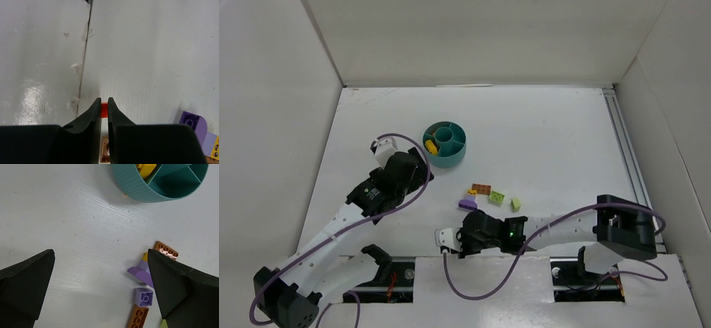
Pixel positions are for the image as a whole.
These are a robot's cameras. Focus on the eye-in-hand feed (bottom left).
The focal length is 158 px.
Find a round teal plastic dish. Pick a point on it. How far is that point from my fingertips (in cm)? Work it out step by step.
Where the fingertips would meet: at (99, 252), depth ~ 14.9 cm
Round teal plastic dish: at (137, 181), depth ~ 22.8 cm
Forward = object depth - fingertip depth = 22.8 - 14.9 = 7.9 cm
Right of the fingertips ~ 5.1 cm
Down from the fingertips ~ -9.5 cm
Distance = sqrt(forward**2 + right**2 + down**2) = sqrt(7.9**2 + 5.1**2 + (-9.5)**2) = 13.4 cm
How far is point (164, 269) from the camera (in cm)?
10.9
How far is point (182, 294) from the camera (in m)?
0.084
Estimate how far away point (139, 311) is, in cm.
33.4
